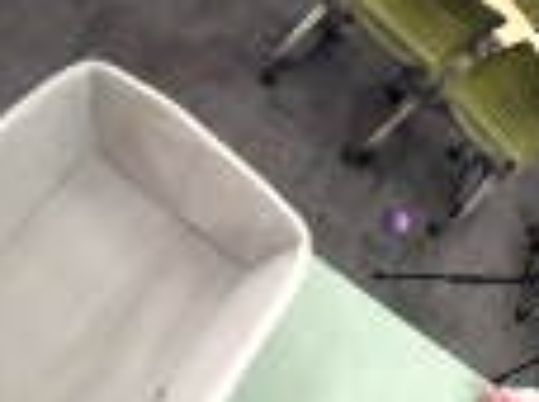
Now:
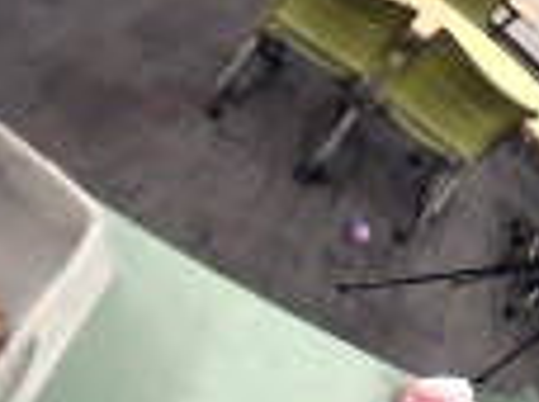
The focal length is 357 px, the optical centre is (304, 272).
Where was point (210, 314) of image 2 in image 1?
[302, 324]
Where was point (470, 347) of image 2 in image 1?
[487, 346]
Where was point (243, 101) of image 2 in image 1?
[294, 72]
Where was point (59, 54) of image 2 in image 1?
out of view
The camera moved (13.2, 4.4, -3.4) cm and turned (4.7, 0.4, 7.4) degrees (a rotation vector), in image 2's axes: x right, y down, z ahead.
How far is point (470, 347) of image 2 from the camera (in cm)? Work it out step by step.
Match in image 1: (487, 346)
Lens distortion: too large to triangulate
Depth by eye ~ 166.4 cm
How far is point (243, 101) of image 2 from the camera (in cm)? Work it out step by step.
Match in image 1: (294, 72)
Lens distortion: too large to triangulate
Depth by eye ~ 166.2 cm
